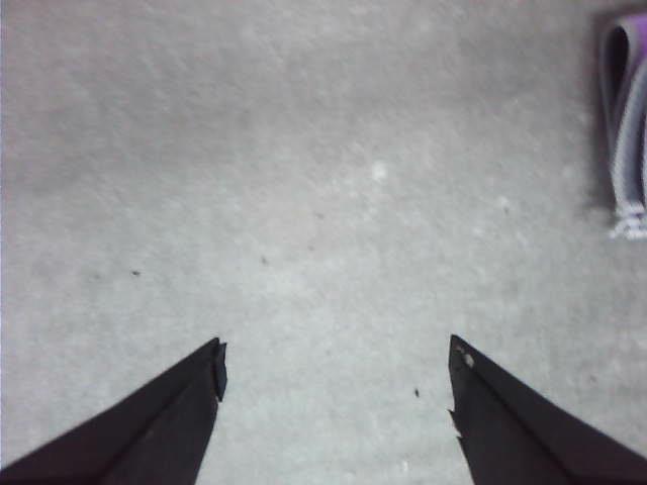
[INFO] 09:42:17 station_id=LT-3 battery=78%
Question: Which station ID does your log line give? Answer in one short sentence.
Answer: The station ID in the log line is LT-3.

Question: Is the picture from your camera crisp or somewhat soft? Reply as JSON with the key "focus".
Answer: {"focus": "somewhat soft"}

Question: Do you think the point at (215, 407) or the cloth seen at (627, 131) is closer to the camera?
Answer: The point at (215, 407)

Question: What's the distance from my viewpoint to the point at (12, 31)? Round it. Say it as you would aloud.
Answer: Twenty-five centimetres

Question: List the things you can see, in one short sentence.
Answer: I can see two dark gripper fingers, a speckled grey surface and part of a folded grey and purple item that looks like cloth.

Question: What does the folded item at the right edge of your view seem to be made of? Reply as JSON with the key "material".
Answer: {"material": "fabric"}

